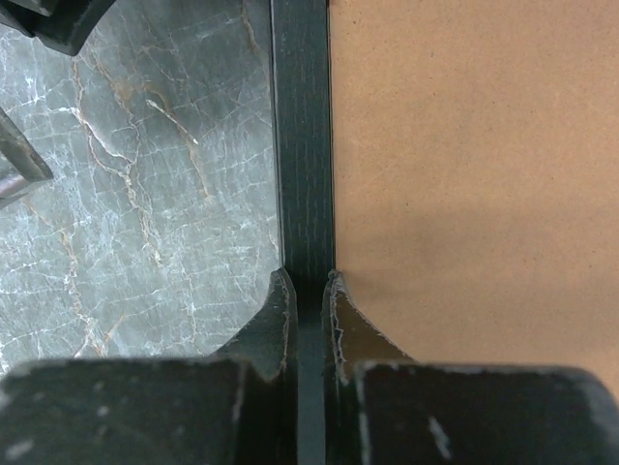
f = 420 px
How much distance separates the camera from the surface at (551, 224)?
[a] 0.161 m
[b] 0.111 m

a

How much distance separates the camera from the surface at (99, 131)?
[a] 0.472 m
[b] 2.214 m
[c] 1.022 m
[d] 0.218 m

d

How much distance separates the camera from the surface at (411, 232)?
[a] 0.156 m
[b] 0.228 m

a

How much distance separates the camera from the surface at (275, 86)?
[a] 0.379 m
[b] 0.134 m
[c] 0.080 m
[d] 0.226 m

b

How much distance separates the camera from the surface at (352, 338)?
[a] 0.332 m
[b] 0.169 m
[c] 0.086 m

c

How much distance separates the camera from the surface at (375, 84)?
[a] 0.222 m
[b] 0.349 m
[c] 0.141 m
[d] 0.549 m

c

